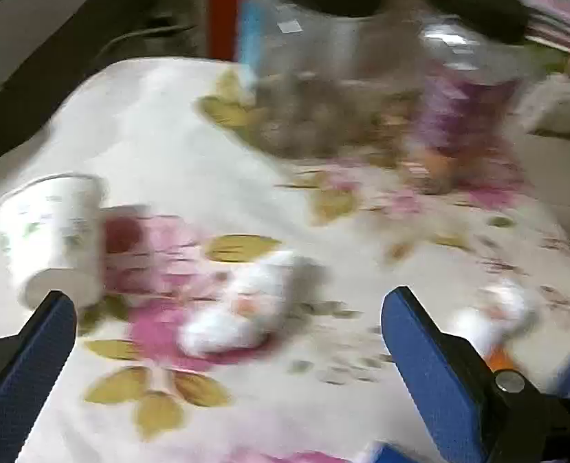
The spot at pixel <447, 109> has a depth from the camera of 29 centimetres.
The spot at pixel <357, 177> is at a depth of 35 centimetres.
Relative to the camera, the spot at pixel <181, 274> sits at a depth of 28 centimetres.
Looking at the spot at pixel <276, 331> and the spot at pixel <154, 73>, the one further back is the spot at pixel <154, 73>.
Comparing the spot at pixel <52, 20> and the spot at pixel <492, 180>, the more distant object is the spot at pixel <52, 20>.
